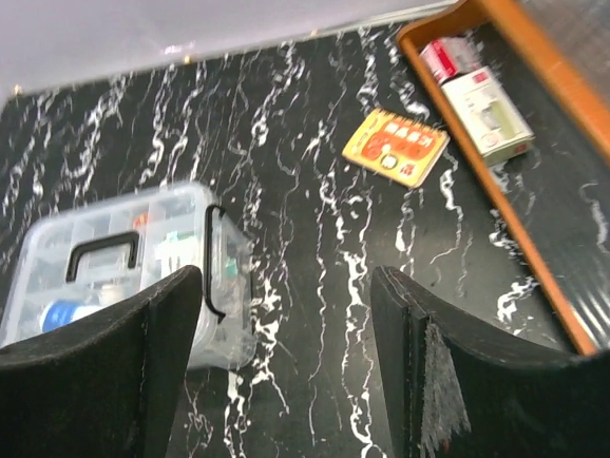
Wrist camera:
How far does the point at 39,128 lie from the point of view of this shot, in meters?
0.751m.
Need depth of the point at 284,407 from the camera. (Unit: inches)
16.5in.
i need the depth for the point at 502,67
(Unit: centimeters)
52.0cm.
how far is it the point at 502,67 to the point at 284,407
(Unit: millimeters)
483mm.
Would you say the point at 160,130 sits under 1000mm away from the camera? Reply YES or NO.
YES.
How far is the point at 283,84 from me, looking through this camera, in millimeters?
623mm.
